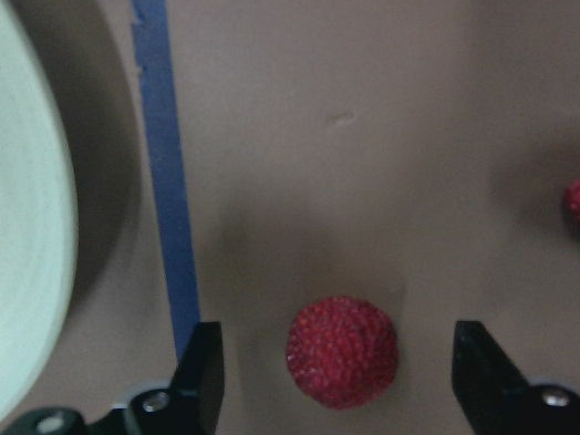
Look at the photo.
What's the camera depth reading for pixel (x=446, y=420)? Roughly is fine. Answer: 175 mm
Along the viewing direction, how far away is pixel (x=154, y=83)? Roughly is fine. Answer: 140 mm
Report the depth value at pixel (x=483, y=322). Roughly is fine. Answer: 160 mm
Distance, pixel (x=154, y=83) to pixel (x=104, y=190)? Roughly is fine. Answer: 35 mm
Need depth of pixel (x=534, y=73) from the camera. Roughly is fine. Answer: 133 mm
